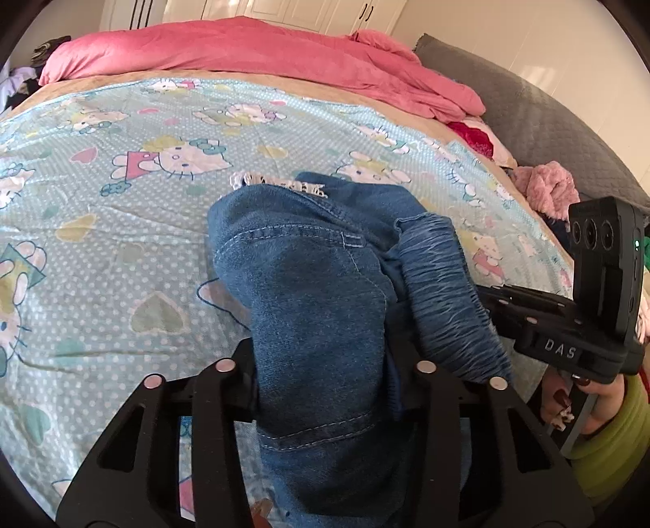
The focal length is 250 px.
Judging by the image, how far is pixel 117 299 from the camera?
101 millimetres

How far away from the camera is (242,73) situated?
47.2 centimetres

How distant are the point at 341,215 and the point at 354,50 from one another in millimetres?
1107

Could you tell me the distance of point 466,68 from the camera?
114.6 centimetres

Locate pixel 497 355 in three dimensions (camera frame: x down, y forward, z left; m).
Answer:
(0.044, 0.088, -0.079)

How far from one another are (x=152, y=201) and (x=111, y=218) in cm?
3.6

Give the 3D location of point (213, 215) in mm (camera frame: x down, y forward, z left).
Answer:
(-25, 132, 63)

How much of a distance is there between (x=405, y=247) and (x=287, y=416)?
10.3 cm

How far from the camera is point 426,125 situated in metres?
0.76

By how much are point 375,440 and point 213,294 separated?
109mm

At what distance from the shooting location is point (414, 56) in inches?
33.07

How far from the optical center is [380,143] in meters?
0.39

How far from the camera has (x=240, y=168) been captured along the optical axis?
8.46 inches

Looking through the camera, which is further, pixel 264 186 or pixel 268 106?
pixel 268 106

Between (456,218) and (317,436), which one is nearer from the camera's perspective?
(317,436)

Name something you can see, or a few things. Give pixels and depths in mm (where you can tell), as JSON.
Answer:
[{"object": "pink quilt", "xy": [244, 52], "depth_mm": 452}, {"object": "cartoon-print sheet", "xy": [121, 203], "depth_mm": 142}, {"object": "pale frayed hem", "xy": [280, 182]}, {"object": "green sleeve", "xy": [609, 439]}]

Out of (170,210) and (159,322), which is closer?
(159,322)

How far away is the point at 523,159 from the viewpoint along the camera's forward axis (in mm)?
957
